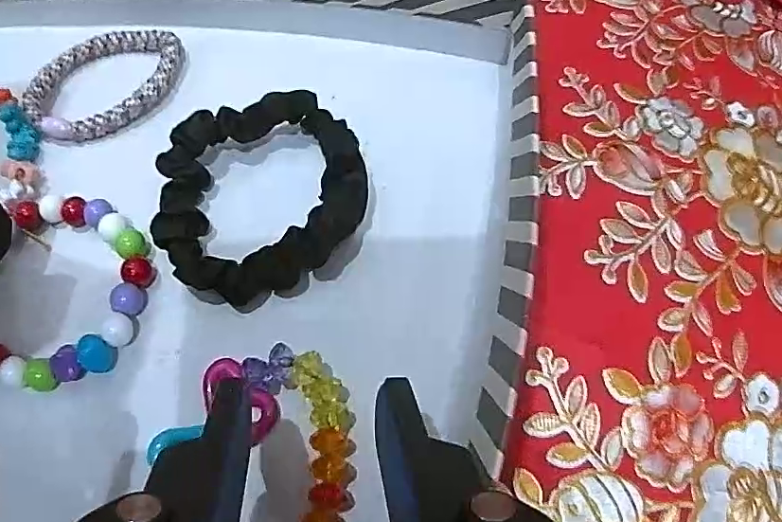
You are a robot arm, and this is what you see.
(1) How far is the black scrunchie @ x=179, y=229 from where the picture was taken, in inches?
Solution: It's about 6.5 inches away.
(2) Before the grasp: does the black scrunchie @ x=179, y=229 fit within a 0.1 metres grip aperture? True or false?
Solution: true
